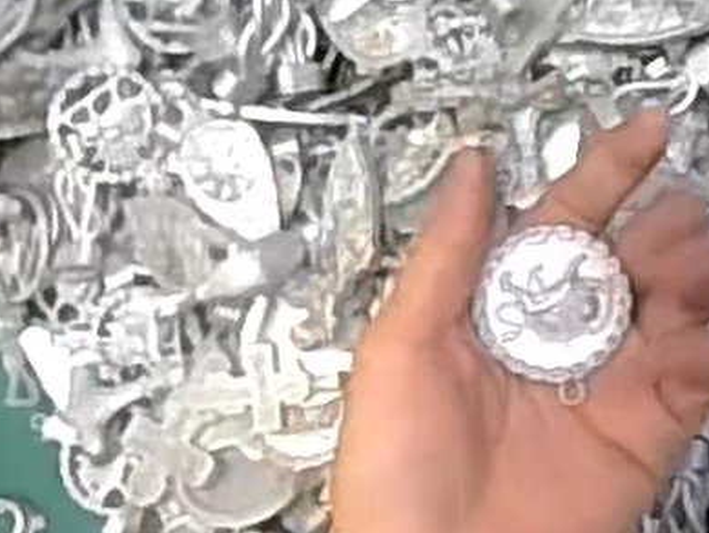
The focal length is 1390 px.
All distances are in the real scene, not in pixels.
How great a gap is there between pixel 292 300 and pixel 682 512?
12.8cm

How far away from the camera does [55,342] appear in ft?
1.46

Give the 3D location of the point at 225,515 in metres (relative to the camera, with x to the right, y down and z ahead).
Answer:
(-0.037, 0.072, 0.407)

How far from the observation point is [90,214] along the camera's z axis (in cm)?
44.2

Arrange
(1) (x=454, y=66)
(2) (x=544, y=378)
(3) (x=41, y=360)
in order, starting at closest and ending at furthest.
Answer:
(2) (x=544, y=378) < (1) (x=454, y=66) < (3) (x=41, y=360)

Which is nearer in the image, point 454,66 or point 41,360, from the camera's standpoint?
point 454,66

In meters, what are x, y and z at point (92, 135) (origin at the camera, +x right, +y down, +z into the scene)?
(-0.078, -0.039, 0.434)

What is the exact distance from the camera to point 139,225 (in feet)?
1.45

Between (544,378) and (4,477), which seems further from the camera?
(4,477)

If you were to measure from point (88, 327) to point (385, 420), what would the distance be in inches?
6.22

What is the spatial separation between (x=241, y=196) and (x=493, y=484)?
0.13 m

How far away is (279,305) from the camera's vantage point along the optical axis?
1.344 feet

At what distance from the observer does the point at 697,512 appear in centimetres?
37.7

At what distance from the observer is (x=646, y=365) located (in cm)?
32.5

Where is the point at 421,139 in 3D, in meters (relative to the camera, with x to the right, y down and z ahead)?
(0.020, -0.036, 0.404)

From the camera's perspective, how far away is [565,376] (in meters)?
0.33

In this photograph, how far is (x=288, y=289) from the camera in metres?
0.41

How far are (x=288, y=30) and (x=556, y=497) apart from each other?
16.7 centimetres

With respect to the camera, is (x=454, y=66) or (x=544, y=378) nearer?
(x=544, y=378)

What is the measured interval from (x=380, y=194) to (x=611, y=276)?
0.275ft

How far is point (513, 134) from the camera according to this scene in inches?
15.79

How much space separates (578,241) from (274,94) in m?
0.12

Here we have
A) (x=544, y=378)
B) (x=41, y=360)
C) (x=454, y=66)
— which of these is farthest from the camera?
(x=41, y=360)
